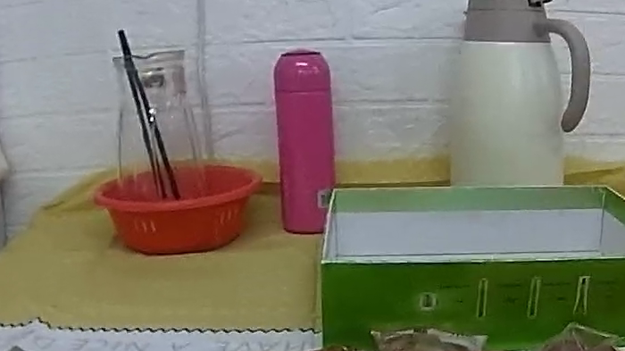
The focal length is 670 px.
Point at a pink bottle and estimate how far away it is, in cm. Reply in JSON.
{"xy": [301, 72], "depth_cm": 70.6}
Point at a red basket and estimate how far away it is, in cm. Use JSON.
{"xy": [206, 221], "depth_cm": 68.1}
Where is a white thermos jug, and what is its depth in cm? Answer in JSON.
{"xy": [509, 108], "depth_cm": 64.5}
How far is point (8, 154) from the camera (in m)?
0.88
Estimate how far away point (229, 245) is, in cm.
71.5
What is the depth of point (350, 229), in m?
0.65
